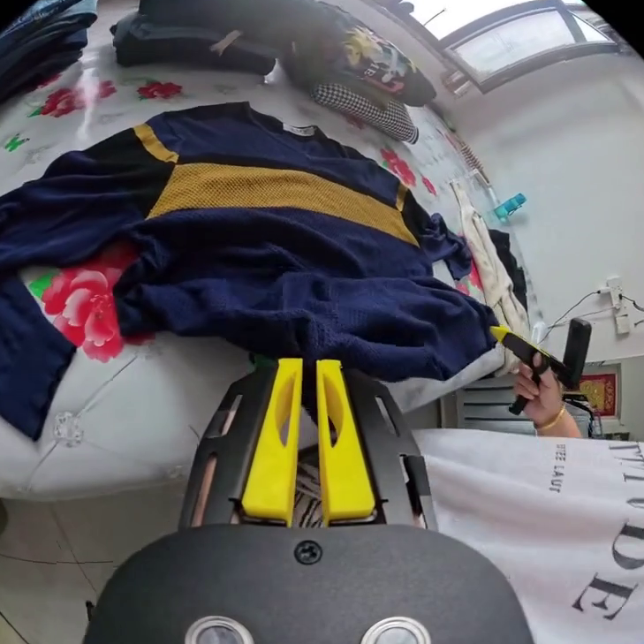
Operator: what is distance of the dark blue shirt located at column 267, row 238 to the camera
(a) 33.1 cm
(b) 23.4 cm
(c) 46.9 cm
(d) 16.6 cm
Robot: a
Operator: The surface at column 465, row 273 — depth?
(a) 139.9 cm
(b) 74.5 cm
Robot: b
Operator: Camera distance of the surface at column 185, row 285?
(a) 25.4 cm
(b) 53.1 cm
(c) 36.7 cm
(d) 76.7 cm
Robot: a
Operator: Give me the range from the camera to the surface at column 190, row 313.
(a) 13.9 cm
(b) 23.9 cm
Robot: b
